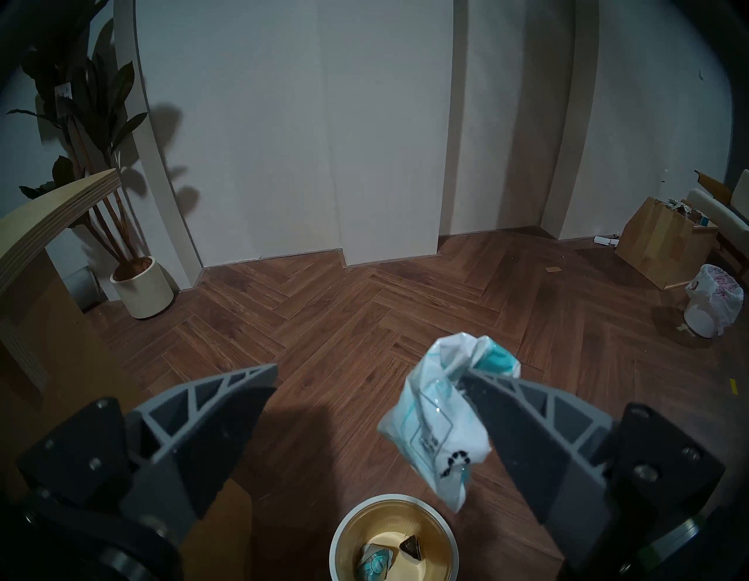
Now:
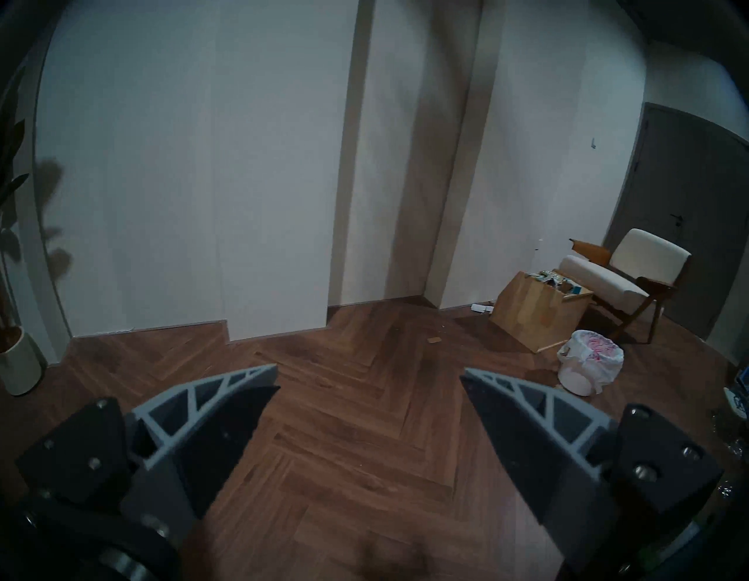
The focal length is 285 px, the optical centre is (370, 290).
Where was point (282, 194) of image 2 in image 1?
[394, 114]
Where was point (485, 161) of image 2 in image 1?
[604, 75]
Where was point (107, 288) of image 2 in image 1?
[236, 220]
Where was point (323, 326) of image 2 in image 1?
[434, 253]
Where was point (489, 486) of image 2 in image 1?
[609, 412]
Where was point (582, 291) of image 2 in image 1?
[709, 224]
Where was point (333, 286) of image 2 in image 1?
[444, 215]
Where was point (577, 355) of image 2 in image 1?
[705, 289]
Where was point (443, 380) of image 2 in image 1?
[563, 309]
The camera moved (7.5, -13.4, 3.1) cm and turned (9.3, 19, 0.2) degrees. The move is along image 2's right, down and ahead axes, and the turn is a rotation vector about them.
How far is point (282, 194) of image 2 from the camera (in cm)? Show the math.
In image 1: (394, 114)
Lens distortion: too large to triangulate
Estimated depth: about 113.2 cm
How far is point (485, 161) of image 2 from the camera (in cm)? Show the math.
In image 1: (604, 75)
Lens distortion: too large to triangulate
Estimated depth: about 151.5 cm
